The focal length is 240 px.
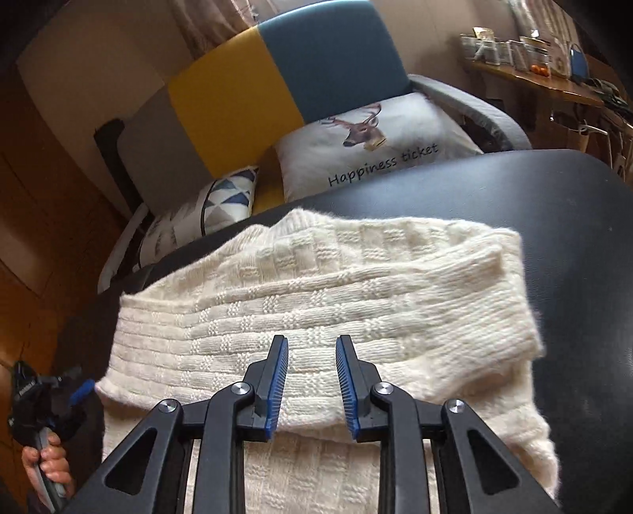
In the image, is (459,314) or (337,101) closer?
(459,314)

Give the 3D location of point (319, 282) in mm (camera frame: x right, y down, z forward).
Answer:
(5, 4, 163)

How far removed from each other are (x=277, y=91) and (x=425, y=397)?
79.6 cm

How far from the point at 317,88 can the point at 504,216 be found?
0.674 meters

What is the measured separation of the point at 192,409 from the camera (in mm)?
68

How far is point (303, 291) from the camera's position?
0.164 meters

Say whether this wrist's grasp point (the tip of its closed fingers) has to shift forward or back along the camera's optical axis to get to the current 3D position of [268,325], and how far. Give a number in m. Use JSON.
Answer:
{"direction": "forward", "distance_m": 0.032}

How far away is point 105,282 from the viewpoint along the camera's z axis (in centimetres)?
63.4

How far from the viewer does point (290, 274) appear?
0.174 m

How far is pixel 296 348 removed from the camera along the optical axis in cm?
14.3

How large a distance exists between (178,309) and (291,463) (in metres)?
0.171

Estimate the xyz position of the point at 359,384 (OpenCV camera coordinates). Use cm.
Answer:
(1.8, 3.9, 8.1)

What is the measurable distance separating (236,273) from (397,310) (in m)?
0.129

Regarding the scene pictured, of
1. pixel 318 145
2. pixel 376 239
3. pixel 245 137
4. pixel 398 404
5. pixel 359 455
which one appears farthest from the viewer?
pixel 245 137

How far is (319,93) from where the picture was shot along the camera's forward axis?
0.585m

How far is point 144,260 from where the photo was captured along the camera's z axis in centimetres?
64.2

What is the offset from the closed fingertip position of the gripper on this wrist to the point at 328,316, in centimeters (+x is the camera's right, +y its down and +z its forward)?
(0.9, -1.1, 2.1)

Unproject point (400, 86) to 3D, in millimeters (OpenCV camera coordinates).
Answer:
(268, -574, 535)

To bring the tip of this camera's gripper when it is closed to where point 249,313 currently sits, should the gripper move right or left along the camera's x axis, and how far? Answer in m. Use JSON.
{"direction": "left", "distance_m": 0.046}

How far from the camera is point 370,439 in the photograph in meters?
0.065

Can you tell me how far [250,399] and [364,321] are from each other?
0.279ft

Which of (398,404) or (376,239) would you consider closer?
(398,404)

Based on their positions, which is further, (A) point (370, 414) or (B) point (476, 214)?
(B) point (476, 214)

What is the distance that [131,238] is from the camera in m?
0.794

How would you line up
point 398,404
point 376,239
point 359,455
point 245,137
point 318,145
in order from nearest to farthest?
1. point 398,404
2. point 359,455
3. point 376,239
4. point 318,145
5. point 245,137

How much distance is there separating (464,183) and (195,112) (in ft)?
2.623

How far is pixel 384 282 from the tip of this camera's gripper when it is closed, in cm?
5.6
